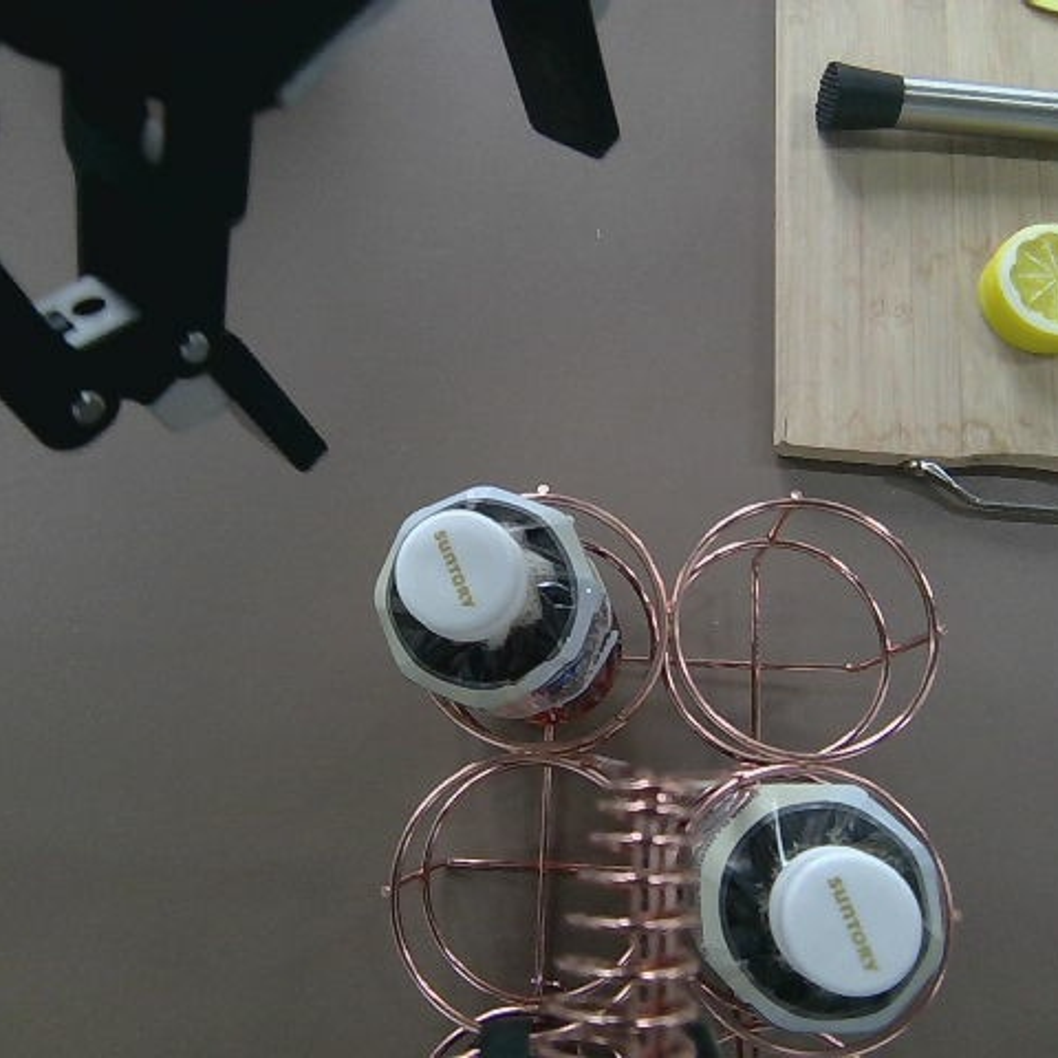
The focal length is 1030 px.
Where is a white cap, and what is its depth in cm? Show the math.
Location: (463, 571)
Edge pixels: (395, 575), (525, 575)
Size in the image = 525 - 395 = 130 px
Real size ≈ 3.4 cm
Depth = focal length × real size / size in the image = 1030 × 3.4 / 130 = 26.9 cm
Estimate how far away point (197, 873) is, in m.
0.430
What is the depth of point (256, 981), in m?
0.420
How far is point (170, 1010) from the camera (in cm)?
41.5
